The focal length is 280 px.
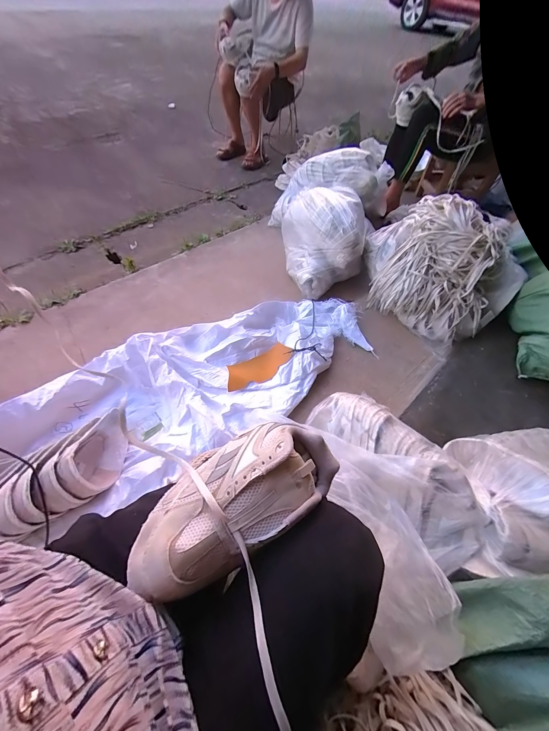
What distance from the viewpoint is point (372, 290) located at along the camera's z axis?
43.04 inches

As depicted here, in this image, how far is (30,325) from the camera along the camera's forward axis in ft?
3.420

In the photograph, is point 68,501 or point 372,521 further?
point 68,501

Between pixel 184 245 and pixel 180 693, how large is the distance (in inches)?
58.33

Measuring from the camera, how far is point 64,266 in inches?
53.41

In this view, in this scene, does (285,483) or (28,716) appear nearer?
(28,716)

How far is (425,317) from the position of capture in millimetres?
1000

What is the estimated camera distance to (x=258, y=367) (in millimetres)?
936

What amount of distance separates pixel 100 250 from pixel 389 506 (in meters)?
1.632

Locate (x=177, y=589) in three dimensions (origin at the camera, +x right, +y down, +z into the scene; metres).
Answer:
(-0.097, 0.225, 0.285)

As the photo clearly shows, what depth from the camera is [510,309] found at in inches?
40.31

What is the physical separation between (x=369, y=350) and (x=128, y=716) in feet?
3.201

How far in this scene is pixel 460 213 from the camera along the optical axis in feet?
3.164

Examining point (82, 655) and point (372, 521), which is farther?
point (372, 521)

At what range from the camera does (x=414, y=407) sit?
0.878 m

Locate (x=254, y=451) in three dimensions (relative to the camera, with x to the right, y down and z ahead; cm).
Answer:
(-2.3, 10.0, 32.9)

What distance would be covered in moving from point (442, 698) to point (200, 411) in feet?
2.285

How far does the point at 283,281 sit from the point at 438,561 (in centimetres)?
110.4

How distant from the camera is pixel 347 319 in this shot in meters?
1.047

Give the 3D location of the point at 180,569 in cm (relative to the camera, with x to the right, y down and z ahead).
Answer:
(-9.1, 19.6, 27.3)

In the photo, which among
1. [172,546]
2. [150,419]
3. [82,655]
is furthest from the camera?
[150,419]

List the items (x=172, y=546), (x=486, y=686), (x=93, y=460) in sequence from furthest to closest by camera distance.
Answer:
1. (x=93, y=460)
2. (x=486, y=686)
3. (x=172, y=546)

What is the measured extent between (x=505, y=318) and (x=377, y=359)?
1.675 ft
